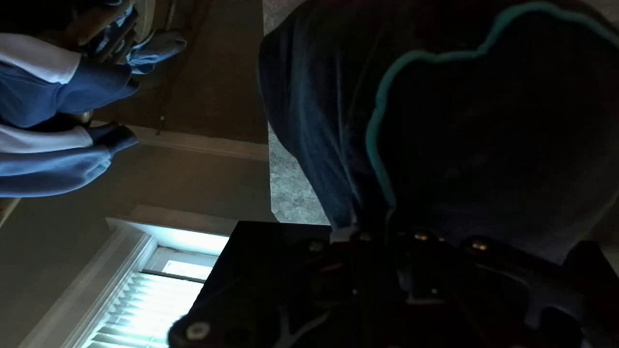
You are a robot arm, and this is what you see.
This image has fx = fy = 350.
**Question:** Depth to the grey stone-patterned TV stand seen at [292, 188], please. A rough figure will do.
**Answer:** 29 in

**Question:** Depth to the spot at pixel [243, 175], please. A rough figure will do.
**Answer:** 47 in

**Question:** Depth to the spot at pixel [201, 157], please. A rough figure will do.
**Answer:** 50 in

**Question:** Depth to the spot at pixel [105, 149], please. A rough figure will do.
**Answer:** 24 in

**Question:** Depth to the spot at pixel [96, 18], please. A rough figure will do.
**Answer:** 23 in

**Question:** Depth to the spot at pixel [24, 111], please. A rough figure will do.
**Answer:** 21 in

